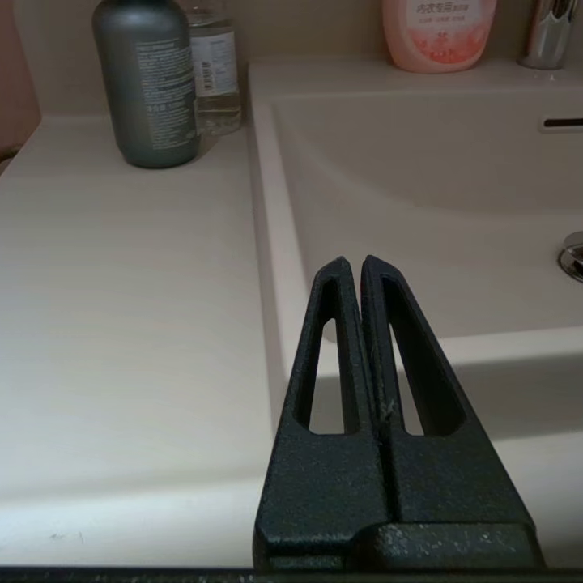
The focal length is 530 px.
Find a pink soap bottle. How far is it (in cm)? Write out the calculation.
Pixel: (436, 29)
Opposite edges: (385, 36), (487, 36)
Apparent span = 487 - 385 = 102 px
Real span ~ 10.2 cm
Distance from the camera = focal length * real span / apparent span = 530 * 10.2 / 102 = 53.0 cm
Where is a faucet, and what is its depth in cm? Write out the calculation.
Pixel: (544, 55)
Opposite edges: (530, 28), (568, 37)
Apparent span = sqrt((568 - 530)**2 + (37 - 28)**2) = 39 px
Real span ~ 3.9 cm
Distance from the camera = focal length * real span / apparent span = 530 * 3.9 / 39 = 53.0 cm
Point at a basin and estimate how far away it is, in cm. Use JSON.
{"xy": [440, 172], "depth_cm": 51.1}
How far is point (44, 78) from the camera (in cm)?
54.5
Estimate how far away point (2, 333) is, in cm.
31.0
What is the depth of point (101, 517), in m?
0.219
